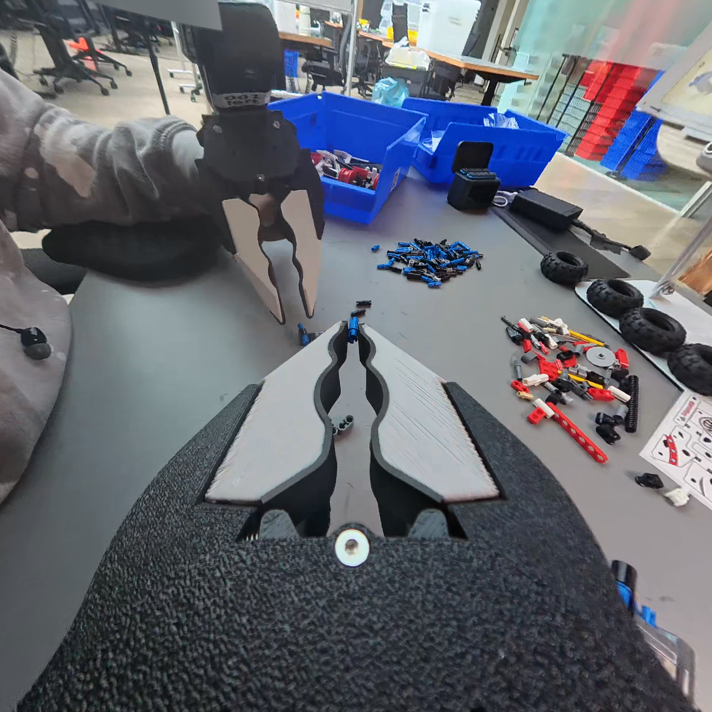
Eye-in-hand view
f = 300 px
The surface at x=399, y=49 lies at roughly 7.6 feet from the camera.
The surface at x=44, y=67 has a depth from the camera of 10.1 feet.
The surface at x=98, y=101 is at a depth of 9.7 feet.
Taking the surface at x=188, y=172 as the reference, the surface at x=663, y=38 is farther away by 8.9 feet.
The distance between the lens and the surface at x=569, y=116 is 13.5 feet.
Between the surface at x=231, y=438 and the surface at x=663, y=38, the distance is 17.5 feet.
